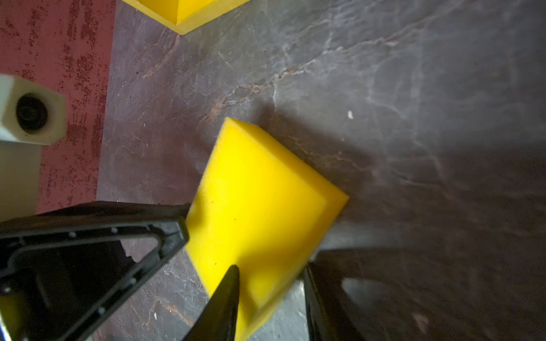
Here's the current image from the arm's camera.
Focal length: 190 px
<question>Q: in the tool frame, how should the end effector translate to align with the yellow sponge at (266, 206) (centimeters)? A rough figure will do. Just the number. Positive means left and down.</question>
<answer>(0, -3)</answer>
